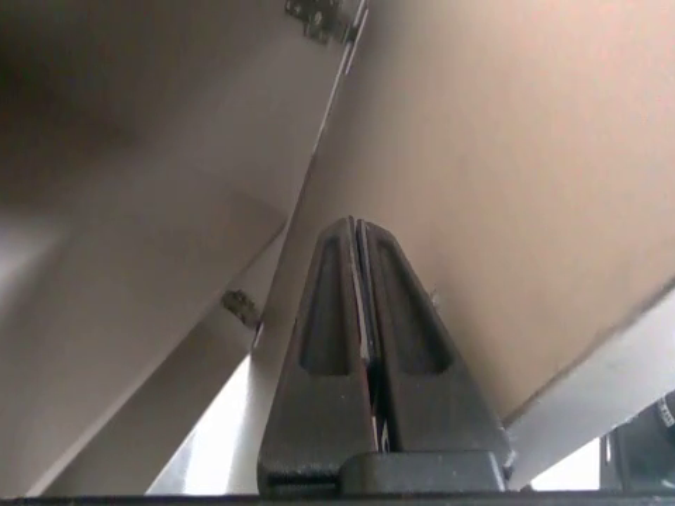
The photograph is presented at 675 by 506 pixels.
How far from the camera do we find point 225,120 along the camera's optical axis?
1.591ft

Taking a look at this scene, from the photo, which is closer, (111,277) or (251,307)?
(111,277)

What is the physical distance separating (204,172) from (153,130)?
75 millimetres

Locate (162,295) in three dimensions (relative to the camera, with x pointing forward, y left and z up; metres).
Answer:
(0.392, 0.152, -0.037)

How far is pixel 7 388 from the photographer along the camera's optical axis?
0.982 feet

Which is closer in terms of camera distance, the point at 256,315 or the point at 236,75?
the point at 236,75

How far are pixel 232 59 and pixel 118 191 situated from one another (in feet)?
0.58

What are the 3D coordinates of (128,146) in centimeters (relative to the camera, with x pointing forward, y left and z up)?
(52.4, 24.3, 12.4)

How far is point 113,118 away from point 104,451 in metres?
0.39

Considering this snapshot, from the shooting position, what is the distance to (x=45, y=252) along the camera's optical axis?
1.262ft

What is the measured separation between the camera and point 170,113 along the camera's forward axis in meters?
0.50

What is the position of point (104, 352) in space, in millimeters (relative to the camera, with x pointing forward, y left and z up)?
(339, 177, -75)

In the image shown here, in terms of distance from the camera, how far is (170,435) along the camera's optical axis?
557 mm

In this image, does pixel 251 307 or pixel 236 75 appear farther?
pixel 251 307

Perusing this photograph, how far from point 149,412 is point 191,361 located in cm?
9.3

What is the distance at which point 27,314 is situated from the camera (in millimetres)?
340

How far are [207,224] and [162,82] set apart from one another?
16.2cm

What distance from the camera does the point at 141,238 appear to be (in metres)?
0.43

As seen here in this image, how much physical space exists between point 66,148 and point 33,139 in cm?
3.5

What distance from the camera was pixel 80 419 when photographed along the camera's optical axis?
0.983 feet

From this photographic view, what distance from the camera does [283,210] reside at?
0.52 meters
